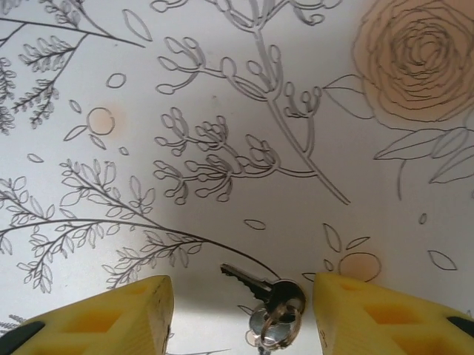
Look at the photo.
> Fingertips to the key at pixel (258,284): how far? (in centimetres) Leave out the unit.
0.6
